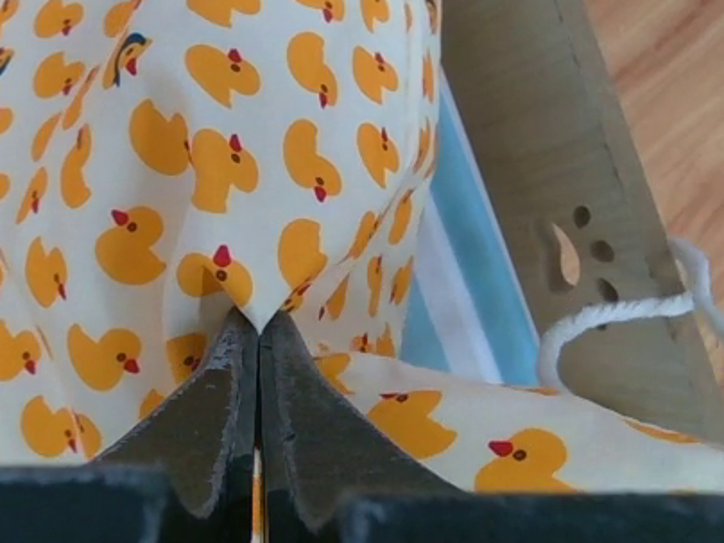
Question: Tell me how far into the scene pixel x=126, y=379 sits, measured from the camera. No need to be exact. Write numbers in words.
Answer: one hundred fifty-one millimetres

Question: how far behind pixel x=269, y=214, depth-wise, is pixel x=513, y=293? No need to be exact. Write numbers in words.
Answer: two hundred six millimetres

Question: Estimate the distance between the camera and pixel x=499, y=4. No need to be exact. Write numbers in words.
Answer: three hundred thirty millimetres

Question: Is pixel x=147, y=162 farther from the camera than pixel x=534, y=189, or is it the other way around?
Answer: pixel x=534, y=189

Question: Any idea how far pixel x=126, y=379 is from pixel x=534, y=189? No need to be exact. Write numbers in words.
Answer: two hundred forty-five millimetres

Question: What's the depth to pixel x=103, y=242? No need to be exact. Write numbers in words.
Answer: one hundred fifty-three millimetres

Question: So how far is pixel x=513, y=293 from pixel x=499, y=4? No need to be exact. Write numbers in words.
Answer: one hundred twenty-two millimetres

